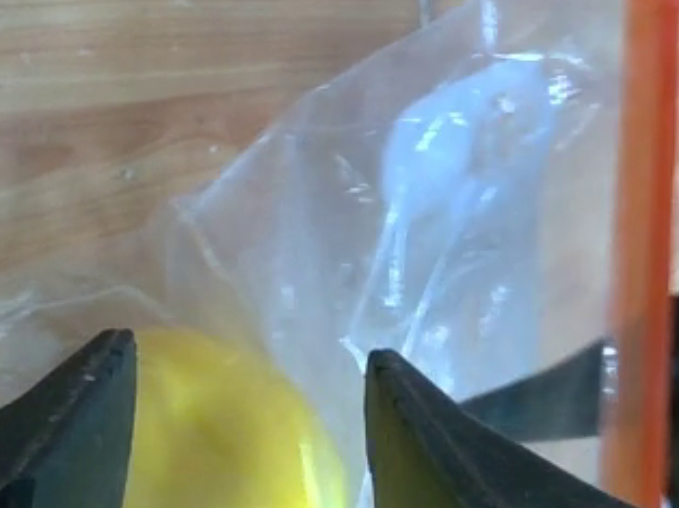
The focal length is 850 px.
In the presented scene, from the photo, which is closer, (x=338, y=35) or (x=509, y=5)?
(x=338, y=35)

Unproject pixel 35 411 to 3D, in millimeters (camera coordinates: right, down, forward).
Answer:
(-38, 20, 102)

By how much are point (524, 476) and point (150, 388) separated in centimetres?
11.6

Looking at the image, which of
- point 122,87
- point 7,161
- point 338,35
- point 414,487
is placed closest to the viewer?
point 414,487

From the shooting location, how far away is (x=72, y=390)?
0.367ft

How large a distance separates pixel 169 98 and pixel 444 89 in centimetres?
12.4

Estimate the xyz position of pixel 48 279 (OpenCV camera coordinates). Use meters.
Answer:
(-0.071, 0.006, 0.201)

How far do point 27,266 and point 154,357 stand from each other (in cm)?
3.8

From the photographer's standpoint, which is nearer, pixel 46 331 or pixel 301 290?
pixel 46 331

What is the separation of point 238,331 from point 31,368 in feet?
0.235

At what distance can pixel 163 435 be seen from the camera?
186mm

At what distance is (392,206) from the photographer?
30.4 centimetres

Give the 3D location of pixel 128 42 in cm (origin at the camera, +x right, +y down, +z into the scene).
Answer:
(-5.2, -5.2, 20.3)

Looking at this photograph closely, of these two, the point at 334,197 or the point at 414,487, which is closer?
the point at 414,487

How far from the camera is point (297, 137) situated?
0.857 feet

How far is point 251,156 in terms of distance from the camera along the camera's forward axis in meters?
0.247

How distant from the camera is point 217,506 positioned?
0.185m

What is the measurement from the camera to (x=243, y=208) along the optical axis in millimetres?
249

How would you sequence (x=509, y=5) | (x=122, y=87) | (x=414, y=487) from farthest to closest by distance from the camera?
(x=509, y=5) > (x=122, y=87) > (x=414, y=487)

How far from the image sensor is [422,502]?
0.099 metres

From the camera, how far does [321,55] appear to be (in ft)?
0.853

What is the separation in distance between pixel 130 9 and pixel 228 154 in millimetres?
52
